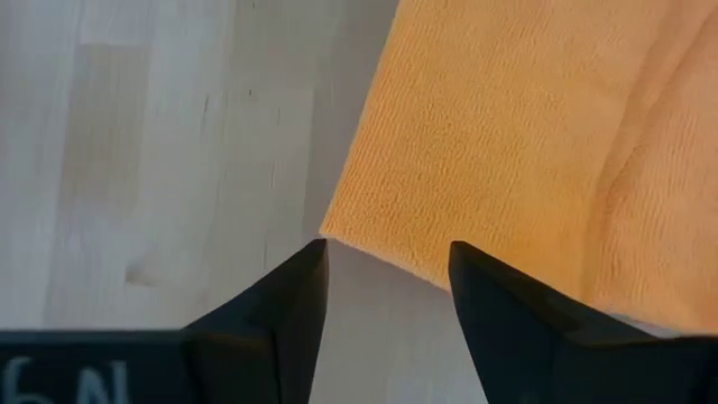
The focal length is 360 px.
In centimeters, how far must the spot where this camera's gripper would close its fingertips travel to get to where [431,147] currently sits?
6.9

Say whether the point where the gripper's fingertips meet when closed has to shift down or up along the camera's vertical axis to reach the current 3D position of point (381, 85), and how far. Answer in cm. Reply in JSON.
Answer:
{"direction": "up", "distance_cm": 7.1}

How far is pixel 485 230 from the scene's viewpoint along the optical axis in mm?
155

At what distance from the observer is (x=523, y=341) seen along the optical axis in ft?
0.221

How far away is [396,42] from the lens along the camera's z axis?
16.3cm

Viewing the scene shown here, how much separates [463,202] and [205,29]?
0.166m

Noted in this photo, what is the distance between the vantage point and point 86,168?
0.206 metres

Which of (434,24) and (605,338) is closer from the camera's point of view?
(605,338)

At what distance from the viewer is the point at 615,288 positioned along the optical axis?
155 millimetres

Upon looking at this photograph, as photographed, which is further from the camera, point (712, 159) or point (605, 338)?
point (712, 159)

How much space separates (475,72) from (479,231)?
71mm

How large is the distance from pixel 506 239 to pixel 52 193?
0.812ft

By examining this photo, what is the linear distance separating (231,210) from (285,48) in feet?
0.295

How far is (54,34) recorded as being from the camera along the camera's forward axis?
0.697 ft

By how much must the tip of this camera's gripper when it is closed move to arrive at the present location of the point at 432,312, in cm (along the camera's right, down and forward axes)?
(2.6, 3.4, 6.5)

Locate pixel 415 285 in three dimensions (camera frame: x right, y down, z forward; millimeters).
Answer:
(28, 40, 176)

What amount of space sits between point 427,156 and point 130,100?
16.9cm

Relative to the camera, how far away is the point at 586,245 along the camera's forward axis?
0.517 feet

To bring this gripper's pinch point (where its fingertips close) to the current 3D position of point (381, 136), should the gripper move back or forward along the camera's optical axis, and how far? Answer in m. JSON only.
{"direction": "forward", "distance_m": 0.049}

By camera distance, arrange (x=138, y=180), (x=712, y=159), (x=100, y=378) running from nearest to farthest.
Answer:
(x=100, y=378) → (x=712, y=159) → (x=138, y=180)

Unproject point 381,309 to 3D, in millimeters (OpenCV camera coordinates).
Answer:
(12, 52, 178)

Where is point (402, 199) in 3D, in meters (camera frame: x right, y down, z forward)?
(0.019, -0.002, 0.155)

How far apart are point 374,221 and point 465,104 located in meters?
0.066

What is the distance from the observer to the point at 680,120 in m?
0.159

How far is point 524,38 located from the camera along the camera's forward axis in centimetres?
16.4

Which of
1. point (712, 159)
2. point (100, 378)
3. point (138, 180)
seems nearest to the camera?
point (100, 378)

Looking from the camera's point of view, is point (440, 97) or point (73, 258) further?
point (73, 258)
